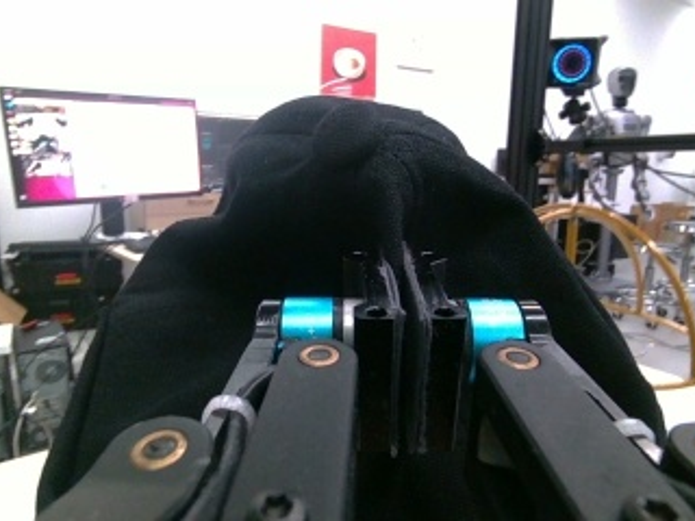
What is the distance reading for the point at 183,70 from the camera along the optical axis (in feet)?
9.35

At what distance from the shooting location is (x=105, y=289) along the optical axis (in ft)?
8.46

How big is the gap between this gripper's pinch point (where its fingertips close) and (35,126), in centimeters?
173.7

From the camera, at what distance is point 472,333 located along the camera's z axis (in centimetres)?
8.5

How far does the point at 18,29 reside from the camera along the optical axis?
2449mm

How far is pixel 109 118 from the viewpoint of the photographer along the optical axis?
1.60m

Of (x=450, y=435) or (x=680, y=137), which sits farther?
(x=680, y=137)

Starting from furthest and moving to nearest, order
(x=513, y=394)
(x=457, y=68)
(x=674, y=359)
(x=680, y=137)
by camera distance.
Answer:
(x=457, y=68), (x=674, y=359), (x=680, y=137), (x=513, y=394)

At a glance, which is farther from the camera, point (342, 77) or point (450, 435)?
point (342, 77)

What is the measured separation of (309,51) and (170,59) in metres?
0.94

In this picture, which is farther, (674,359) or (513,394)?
(674,359)

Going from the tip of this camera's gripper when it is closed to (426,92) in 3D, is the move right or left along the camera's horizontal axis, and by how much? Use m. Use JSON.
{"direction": "right", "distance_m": 0.621}

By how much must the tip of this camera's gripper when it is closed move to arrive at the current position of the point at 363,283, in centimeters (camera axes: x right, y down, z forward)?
(-0.6, -0.3, -1.5)

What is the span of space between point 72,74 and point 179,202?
93.7 cm

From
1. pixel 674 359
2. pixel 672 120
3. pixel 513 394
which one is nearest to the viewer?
pixel 513 394

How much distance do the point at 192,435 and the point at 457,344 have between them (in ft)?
0.16

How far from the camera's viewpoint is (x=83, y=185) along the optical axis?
158.6 cm

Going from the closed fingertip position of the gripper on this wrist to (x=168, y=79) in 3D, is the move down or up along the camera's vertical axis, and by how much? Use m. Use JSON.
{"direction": "up", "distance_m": 1.098}

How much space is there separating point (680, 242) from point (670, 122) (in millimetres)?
1656

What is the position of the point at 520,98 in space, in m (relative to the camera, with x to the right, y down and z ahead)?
(0.539, -0.506, 1.470)

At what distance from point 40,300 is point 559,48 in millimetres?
2653

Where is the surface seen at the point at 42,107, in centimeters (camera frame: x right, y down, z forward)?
(-96.4, -48.4, 147.4)

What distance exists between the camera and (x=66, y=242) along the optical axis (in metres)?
2.58

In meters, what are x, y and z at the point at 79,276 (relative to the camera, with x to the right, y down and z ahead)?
(-1.461, 0.089, 2.550)

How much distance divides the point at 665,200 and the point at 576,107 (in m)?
2.82

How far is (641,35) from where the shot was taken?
4255 mm

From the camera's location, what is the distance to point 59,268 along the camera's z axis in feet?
8.23
